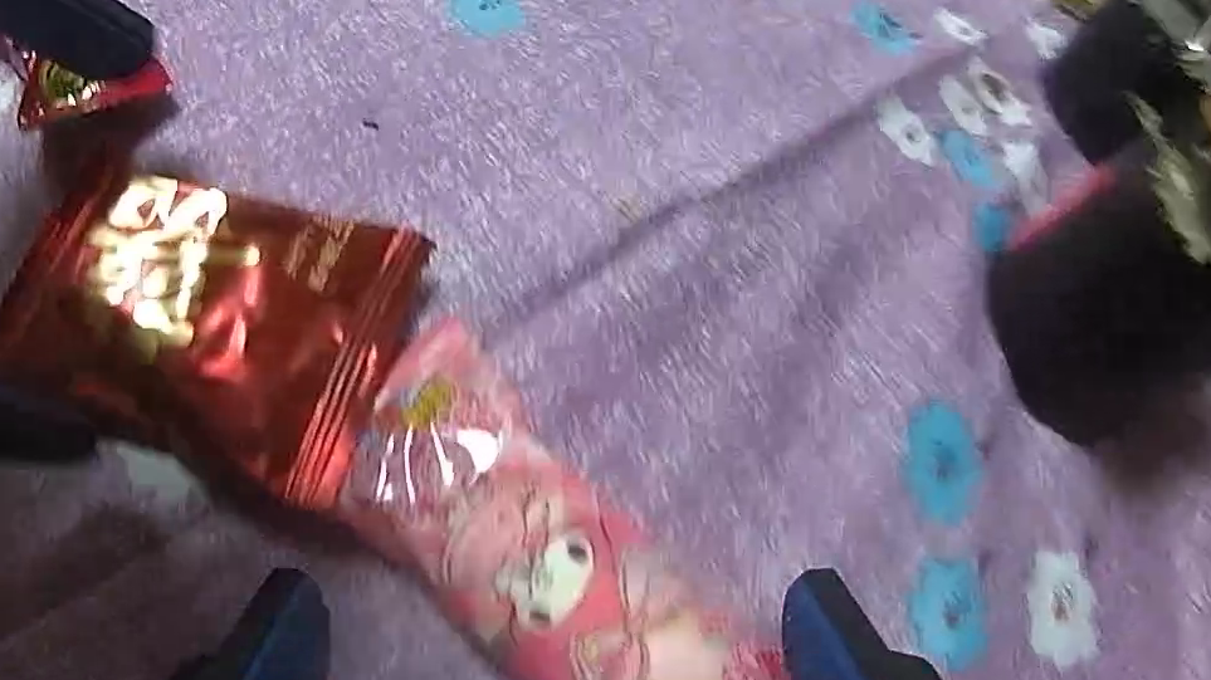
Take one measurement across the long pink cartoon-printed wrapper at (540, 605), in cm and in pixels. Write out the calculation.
Physical size ≈ 3.0 cm
Endpoints: (488, 656), (632, 519)
Size in the image = √((632 − 488)² + (656 − 519)²) = 199 px
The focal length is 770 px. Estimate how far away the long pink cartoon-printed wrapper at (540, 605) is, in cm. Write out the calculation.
Distance from the camera = focal length × physical size ÷ size in the image = 770 × 3.0 ÷ 199 = 11.6 cm
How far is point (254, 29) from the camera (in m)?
0.159
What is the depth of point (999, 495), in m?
0.146
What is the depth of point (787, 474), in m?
0.141
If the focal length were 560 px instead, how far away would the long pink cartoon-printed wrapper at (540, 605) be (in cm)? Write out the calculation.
Distance from the camera = focal length × physical size ÷ size in the image = 560 × 3.0 ÷ 199 = 8.4 cm
